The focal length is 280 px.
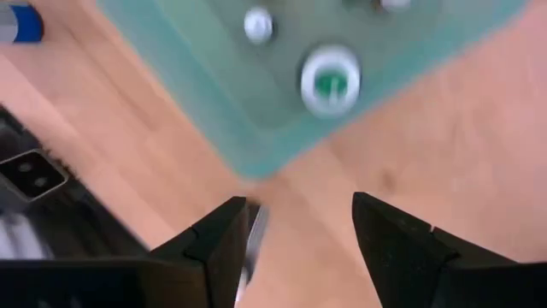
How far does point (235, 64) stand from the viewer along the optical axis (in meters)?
0.216

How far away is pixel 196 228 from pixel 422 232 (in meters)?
0.059

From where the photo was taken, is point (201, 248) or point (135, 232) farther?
point (135, 232)

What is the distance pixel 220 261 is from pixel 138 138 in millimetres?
221

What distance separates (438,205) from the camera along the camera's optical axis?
0.236 metres

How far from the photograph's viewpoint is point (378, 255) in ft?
0.281

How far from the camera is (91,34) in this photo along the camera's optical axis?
22.3 cm

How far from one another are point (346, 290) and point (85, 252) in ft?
0.960

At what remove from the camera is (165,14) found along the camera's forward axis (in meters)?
0.209

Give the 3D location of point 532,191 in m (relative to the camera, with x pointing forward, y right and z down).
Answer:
(0.219, 0.206, 0.028)

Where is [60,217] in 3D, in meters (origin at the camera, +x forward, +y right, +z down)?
(0.290, -0.227, 0.066)

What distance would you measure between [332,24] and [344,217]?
0.163 metres

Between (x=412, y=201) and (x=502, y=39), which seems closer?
(x=502, y=39)

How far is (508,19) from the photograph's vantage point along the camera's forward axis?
180 mm

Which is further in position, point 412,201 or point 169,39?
point 412,201

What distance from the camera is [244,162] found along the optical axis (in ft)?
0.812

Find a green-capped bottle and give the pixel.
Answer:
(329, 83)

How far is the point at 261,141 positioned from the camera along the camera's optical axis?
0.237 meters
